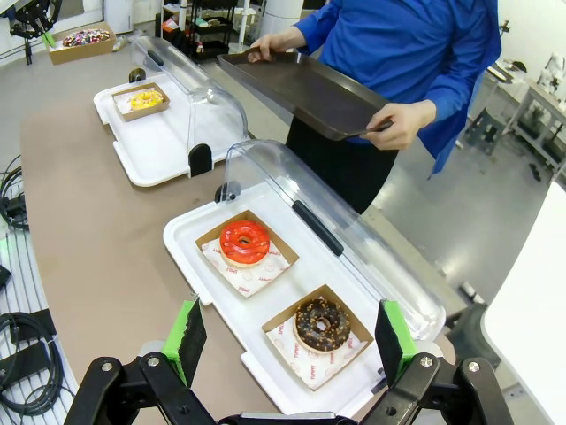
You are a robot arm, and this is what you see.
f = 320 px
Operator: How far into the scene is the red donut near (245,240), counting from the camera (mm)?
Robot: around 570 mm
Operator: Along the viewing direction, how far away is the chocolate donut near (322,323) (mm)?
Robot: around 499 mm
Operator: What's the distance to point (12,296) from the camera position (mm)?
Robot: around 552 mm
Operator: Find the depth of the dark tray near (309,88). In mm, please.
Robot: around 663 mm
